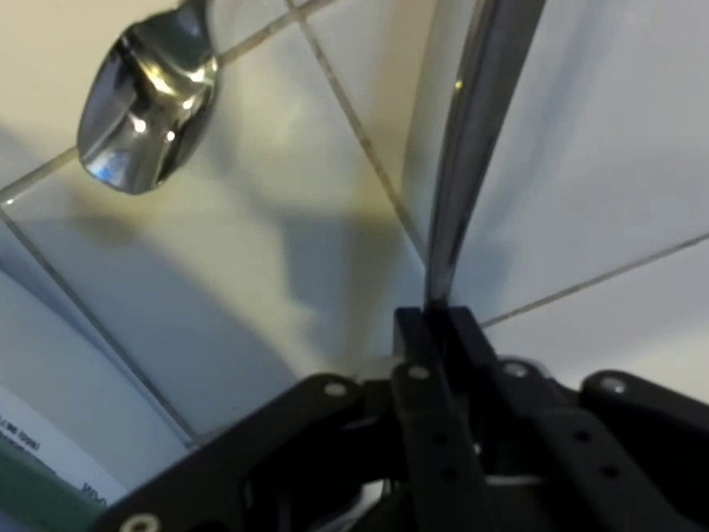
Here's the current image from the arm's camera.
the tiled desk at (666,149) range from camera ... 17.2 cm
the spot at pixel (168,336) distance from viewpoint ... 20.7 cm
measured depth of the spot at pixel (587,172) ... 17.6 cm
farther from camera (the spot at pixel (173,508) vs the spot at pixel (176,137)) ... the spot at pixel (176,137)
